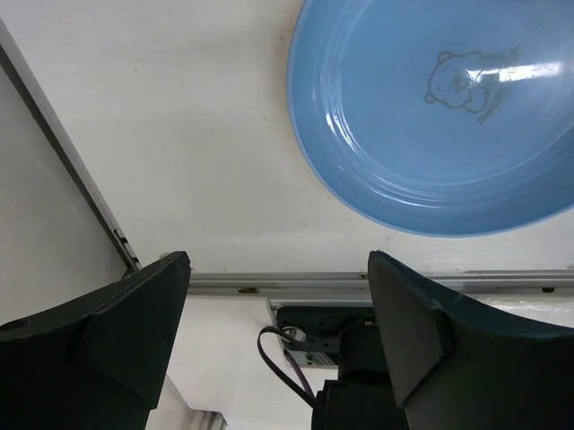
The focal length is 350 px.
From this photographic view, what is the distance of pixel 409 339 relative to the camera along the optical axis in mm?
98

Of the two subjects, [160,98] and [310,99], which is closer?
[310,99]

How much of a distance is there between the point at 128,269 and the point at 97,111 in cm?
23.3

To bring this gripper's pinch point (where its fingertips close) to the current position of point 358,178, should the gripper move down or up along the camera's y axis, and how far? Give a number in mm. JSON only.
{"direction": "up", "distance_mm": 45}

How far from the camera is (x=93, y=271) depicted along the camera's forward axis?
1.359 ft

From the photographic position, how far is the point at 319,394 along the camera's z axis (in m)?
0.287

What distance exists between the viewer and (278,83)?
23.8 cm

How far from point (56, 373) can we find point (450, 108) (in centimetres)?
23.2

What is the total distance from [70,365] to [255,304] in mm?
315

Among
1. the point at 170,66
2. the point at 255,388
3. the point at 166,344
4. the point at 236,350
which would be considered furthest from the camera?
the point at 255,388

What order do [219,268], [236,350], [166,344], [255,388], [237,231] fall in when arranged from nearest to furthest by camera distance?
[166,344] < [237,231] < [219,268] < [236,350] < [255,388]

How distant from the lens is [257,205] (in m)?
0.305

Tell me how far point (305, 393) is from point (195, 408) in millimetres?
306

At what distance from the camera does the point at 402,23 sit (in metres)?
0.195

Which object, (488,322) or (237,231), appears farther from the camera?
(237,231)

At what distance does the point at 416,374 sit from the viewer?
93 millimetres

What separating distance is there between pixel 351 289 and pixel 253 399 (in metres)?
0.278

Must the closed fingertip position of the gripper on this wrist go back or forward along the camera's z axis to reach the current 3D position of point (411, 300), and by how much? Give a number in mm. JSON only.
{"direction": "back", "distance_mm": 53}

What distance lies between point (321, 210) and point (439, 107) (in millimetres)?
121

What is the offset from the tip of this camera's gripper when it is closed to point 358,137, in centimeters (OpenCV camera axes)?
(5.2, -7.2, 8.7)

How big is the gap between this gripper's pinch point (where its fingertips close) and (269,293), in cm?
23.2

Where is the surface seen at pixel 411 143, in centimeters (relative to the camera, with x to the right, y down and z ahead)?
(8.2, -5.1, 23.5)

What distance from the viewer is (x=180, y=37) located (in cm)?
23.2

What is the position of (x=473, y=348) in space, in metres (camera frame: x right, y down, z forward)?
(0.034, 0.024, 0.064)

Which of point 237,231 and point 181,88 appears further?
point 237,231

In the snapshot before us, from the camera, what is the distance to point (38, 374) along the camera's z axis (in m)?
0.061

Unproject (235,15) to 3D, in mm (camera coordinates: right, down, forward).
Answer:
(-34, -128, 218)
